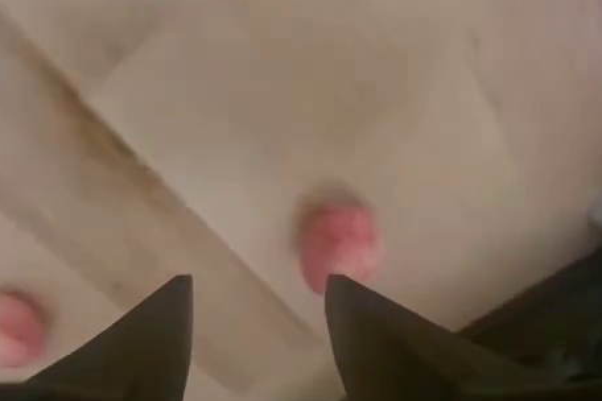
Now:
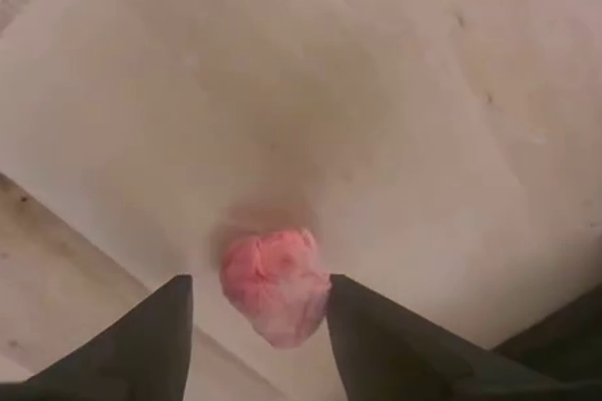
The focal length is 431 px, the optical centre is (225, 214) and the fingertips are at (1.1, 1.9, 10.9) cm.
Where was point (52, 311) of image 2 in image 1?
[150, 260]
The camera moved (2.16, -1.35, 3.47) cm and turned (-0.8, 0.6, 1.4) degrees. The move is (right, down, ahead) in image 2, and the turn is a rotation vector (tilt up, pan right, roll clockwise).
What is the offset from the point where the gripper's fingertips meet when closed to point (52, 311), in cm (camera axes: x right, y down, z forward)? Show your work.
Same point in image 1: (150, 260)
Lens distortion: small
Without the rotation = (150, 260) rotated by (0.8, -0.6, -1.4) degrees = (147, 256)
Disparity in x = 147 − 52 = 95 px
Pixels from centre = 147 − 225 = -78 px
Depth = (focal length × move right − pixels from centre × move ahead) ÷ disparity = (431 × 2.16 − (-78) × 3.47) ÷ 95 = (930.96 − (-270.66)) ÷ 95 = 1201.62 ÷ 95 = 12.6 cm
Right of the camera = (x − centre x) × depth ÷ focal length = (52 − 225) × 12.6 ÷ 431 = -5.1 cm
Down from the camera = (y − centre y) × depth ÷ focal length = (311 − 214) × 12.6 ÷ 431 = 2.8 cm
From the fingertips = (right, down, depth) − fingertips = (-5.1, 2.8, 12.6) − (1.1, 1.9, 10.9) = (-6.2, 0.9, 1.7) cm
Would the fingertips close on that exact spot? no
